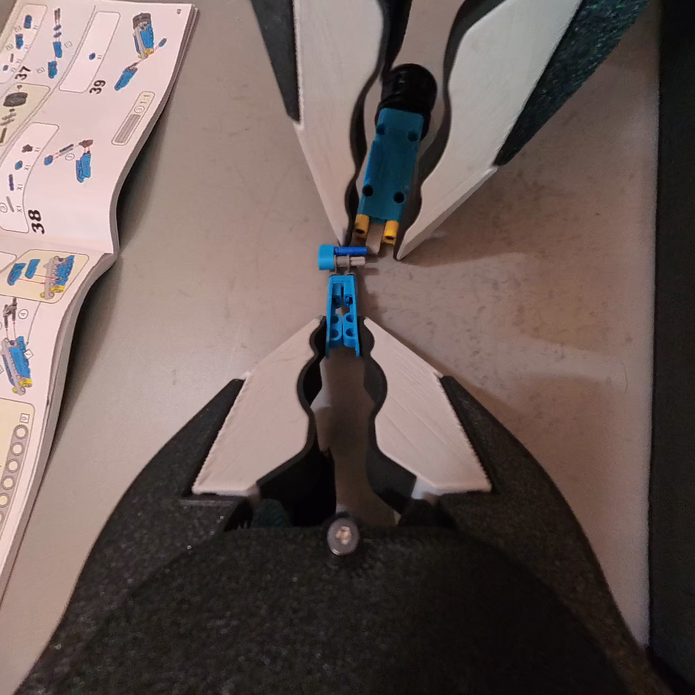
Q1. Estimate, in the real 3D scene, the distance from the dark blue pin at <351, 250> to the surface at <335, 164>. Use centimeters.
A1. Around 4.5 cm.

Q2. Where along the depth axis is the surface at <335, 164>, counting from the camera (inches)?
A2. It's about 4.4 in away.

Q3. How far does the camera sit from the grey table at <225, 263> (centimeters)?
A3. Maybe 16.5 cm.

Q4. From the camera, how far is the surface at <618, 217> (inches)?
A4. Maybe 6.4 in.

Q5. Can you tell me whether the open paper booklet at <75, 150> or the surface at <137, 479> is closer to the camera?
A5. The surface at <137, 479> is closer to the camera.

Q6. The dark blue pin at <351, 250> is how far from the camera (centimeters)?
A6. Somewhere near 15.1 cm.

